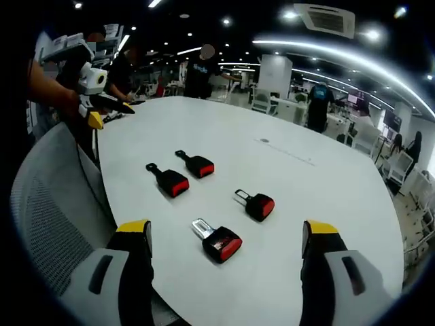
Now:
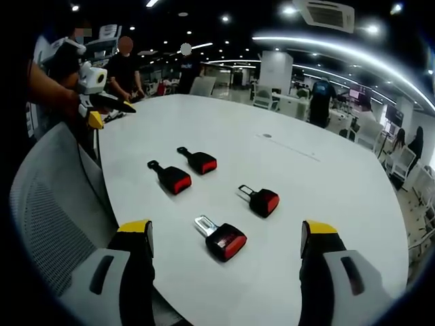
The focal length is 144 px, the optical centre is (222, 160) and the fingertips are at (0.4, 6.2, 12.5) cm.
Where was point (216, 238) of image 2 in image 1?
[212, 240]
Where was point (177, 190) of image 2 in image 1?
[175, 193]
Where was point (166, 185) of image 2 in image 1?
[164, 188]
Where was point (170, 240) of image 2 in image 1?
[167, 242]
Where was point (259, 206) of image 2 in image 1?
[255, 211]
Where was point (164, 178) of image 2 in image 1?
[162, 181]
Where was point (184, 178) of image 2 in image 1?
[182, 181]
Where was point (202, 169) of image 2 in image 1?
[200, 173]
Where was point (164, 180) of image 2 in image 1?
[162, 183]
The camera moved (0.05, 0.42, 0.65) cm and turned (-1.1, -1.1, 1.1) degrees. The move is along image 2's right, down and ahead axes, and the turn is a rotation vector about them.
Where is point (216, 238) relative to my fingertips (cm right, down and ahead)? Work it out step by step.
Match in image 1: (212, 240)
Lens distortion: too large to triangulate
Depth by eye: about 18.9 cm
Right of the camera: about -0.8 cm
Down from the camera: about 11.4 cm
From the fingertips = (right, down, depth) - fingertips = (-0.8, 11.4, 18.9) - (0.4, 6.2, 12.5) = (-1.2, 5.2, 6.4) cm
Is that point where the fingertips would close? no
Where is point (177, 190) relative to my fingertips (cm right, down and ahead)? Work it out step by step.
Match in image 1: (175, 193)
Lens distortion: small
Without the rotation = (175, 193) rotated by (1.1, 1.1, -1.1) degrees = (179, 191)
Disparity in x = 179 - 177 = 2 px, too small to triangulate
Depth by eye: about 29.4 cm
Right of the camera: about -9.5 cm
Down from the camera: about 6.4 cm
From the fingertips = (right, down, depth) - fingertips = (-9.5, 6.4, 29.4) - (0.4, 6.2, 12.5) = (-9.9, 0.2, 16.9) cm
Is that point where the fingertips would close? no
